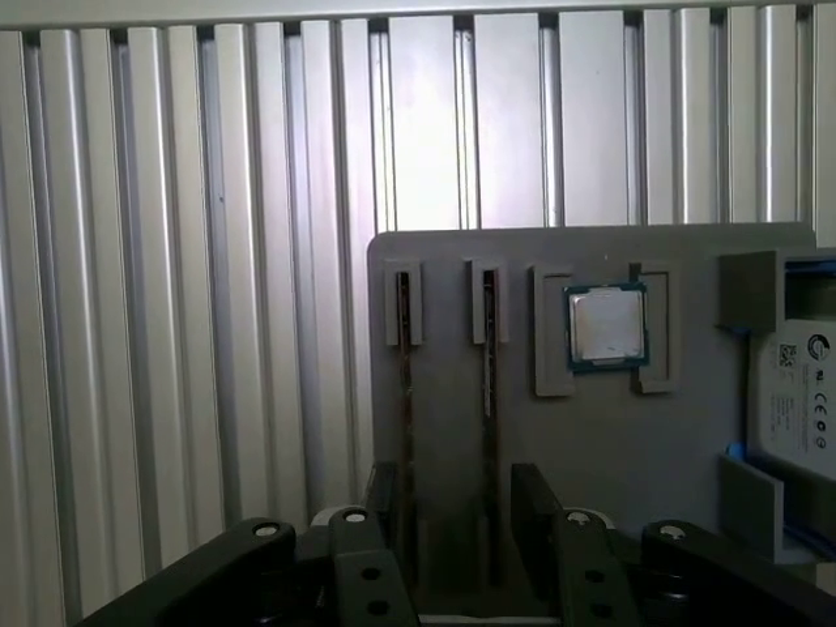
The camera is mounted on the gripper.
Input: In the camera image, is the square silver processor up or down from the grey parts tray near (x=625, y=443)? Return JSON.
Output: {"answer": "up"}
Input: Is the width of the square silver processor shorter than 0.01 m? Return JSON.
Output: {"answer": false}
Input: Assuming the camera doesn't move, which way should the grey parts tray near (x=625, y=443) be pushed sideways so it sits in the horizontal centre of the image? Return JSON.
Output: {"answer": "left"}
